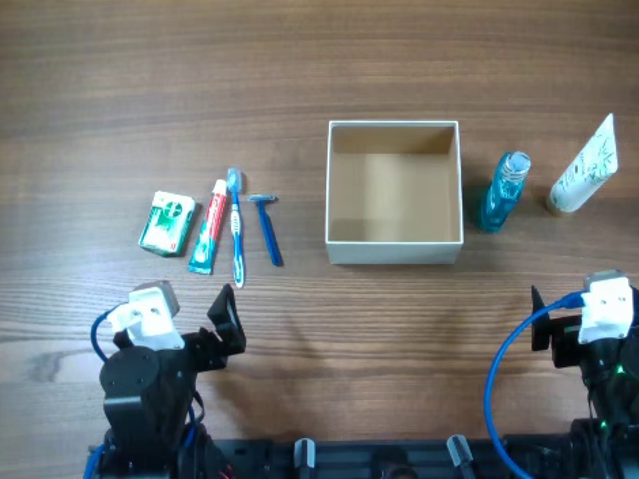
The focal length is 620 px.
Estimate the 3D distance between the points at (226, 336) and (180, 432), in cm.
12.1
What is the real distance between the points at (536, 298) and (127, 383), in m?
0.477
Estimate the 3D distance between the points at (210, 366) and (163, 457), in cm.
14.1
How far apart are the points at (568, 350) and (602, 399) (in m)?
0.077
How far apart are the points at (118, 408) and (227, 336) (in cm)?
17.4
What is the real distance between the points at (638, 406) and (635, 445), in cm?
7.1
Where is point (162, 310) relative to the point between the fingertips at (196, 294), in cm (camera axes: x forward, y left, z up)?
0.0, 4.4, -2.1
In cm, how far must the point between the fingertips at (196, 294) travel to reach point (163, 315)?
5.0
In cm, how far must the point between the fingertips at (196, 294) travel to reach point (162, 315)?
5.0
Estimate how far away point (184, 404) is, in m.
0.666
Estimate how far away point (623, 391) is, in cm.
61.3
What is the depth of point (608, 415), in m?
0.651
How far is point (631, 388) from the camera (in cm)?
60.2
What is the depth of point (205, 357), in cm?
72.1
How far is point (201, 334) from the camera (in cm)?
69.3
